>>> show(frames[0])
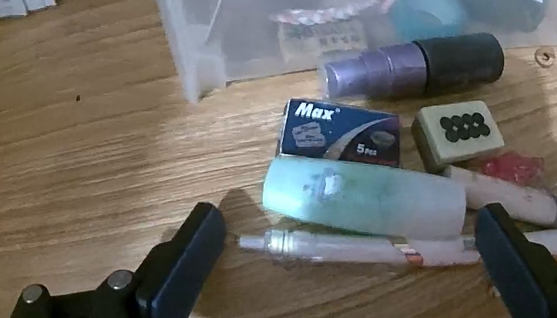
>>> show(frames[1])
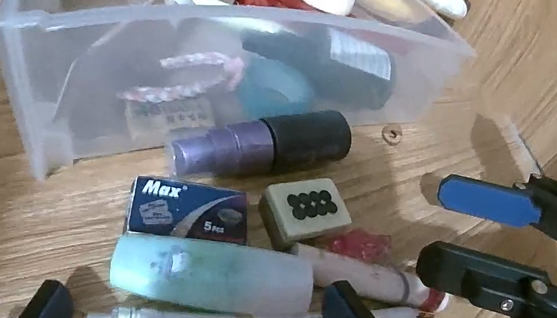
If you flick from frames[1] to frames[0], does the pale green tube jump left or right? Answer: right
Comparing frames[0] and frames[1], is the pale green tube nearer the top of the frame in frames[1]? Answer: no
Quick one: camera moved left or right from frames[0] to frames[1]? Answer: right
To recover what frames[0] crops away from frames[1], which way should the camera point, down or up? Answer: up
